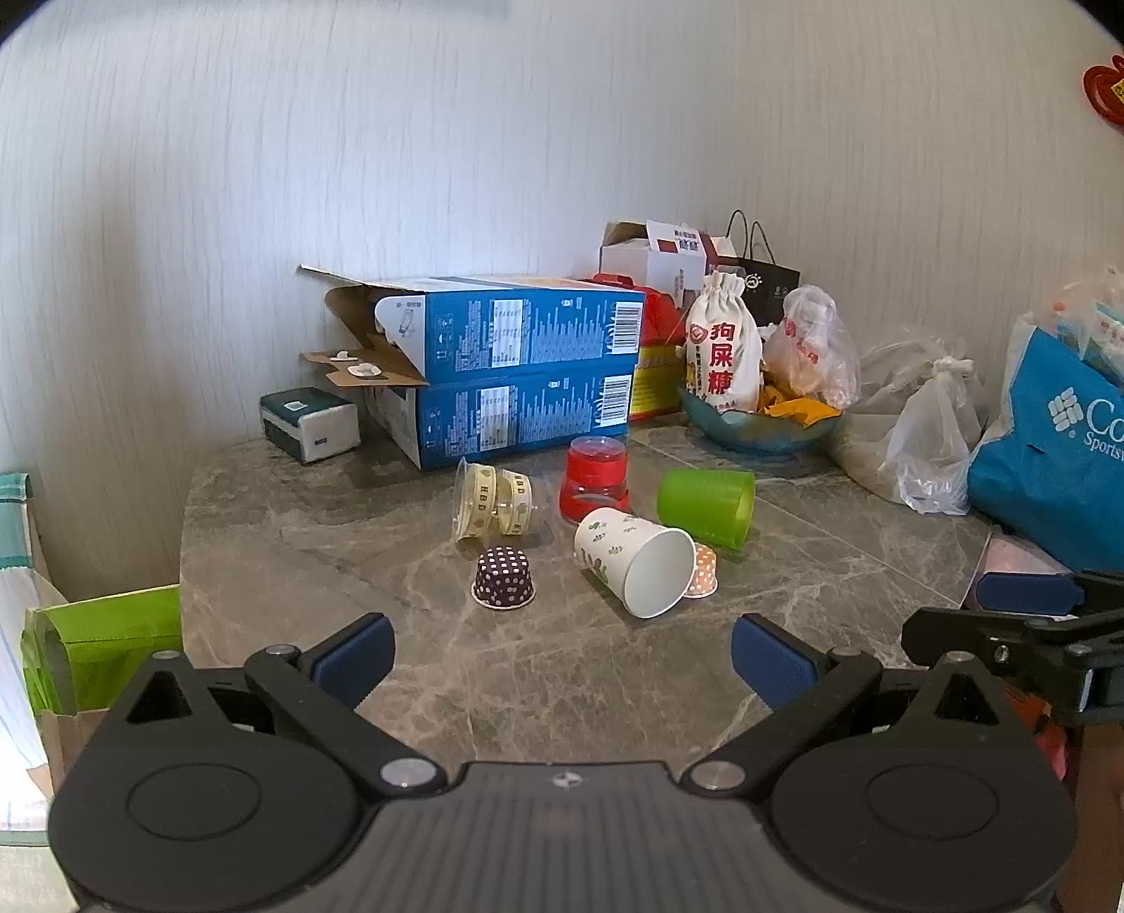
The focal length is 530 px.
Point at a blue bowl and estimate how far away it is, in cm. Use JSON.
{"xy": [759, 435], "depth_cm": 64.3}
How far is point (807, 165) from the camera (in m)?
0.865
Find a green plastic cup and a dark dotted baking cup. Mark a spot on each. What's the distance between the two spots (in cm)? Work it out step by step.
Green plastic cup: at (704, 502), depth ~ 46.2 cm
Dark dotted baking cup: at (501, 584), depth ~ 38.5 cm
Difference across the image ~ 18.4 cm
Depth difference = 46.2 - 38.5 = 7.7 cm
Distance = sqrt(difference across the image**2 + depth difference**2) = sqrt(18.4**2 + 7.7**2) = 19.9 cm
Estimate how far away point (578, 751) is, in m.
0.278
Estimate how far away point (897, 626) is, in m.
0.374
